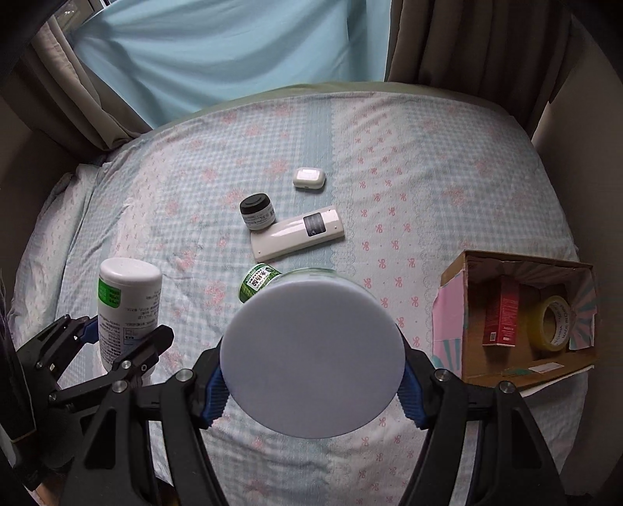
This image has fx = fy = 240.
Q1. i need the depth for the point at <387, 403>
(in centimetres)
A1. Its depth is about 7.5 centimetres.

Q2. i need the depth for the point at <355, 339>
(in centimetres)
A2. Its depth is about 7.4 centimetres.

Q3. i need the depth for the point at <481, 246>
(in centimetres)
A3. Its depth is about 33.6 centimetres.

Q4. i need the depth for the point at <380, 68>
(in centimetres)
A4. Its depth is about 59.6 centimetres.

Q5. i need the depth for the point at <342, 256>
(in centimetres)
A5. Its depth is about 37.8 centimetres.

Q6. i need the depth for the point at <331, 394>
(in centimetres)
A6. Its depth is about 7.5 centimetres.

